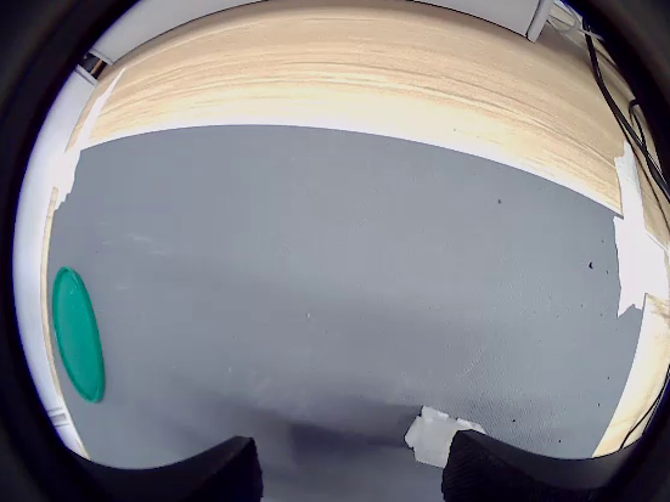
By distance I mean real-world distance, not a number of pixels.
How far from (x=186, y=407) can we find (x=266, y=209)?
0.283 feet

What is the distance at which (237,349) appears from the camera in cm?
11.0

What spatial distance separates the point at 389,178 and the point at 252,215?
0.156 ft

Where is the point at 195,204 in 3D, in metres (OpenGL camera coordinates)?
(-0.053, 0.018, -0.119)

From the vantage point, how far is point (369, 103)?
0.373ft

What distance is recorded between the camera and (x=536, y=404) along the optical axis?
0.300 feet

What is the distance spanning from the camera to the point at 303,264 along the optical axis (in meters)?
0.11

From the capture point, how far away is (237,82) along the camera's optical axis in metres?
0.12

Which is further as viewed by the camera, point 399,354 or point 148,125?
point 148,125

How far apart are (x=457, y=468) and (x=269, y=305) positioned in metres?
0.08

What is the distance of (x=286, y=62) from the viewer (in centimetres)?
12.2

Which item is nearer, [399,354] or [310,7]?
[399,354]

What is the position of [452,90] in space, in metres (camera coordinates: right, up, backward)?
(0.044, 0.063, -0.110)

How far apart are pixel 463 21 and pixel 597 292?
0.465ft

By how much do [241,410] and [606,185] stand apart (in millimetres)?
177

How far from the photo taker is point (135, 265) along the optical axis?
0.399 ft

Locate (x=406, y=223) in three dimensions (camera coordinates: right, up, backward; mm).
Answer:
(22, 9, -107)

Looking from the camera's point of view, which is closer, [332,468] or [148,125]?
[332,468]

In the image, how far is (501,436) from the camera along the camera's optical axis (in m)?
0.09

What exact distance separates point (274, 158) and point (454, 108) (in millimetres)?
68

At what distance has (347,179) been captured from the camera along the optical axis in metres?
0.11
